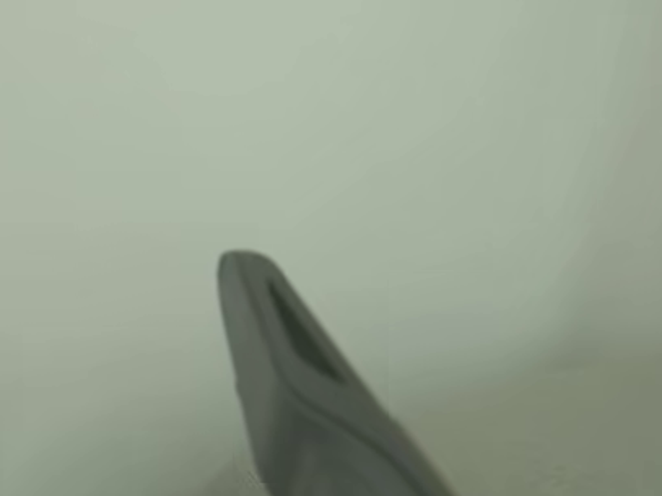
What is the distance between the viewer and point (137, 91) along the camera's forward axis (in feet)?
2.338

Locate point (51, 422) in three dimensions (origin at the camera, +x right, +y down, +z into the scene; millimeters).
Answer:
(-277, 181, 774)

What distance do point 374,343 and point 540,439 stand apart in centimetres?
38.1

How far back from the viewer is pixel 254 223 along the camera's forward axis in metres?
0.864

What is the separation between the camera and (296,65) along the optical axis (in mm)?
825

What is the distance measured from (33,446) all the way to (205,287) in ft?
0.805

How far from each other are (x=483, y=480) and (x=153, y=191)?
0.376 metres

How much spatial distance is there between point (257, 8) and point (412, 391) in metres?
0.596

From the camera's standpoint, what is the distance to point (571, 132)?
117.3 cm

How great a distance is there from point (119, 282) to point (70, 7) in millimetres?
276

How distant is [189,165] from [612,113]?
66.7cm

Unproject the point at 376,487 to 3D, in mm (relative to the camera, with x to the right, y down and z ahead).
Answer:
(4, 20, 72)

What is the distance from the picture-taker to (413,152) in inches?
38.73

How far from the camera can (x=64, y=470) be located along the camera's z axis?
2.642ft

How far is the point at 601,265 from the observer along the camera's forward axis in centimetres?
135.0

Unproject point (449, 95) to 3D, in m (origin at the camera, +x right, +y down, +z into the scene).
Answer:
(0.130, -0.176, 0.987)

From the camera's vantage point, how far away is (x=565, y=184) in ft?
3.973

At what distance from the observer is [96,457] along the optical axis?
0.830m
